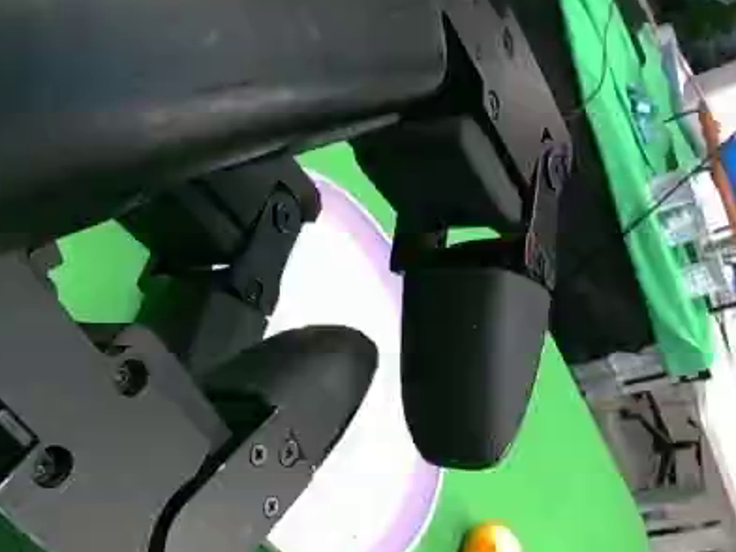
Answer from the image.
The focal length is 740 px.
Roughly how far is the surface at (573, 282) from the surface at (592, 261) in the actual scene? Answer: They're about 0.051 m apart.
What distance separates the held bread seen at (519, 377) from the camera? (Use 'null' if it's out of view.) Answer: null
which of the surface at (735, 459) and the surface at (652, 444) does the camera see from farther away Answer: It would be the surface at (652, 444).
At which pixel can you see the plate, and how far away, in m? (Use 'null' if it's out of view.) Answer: (385, 507), 0.377 m
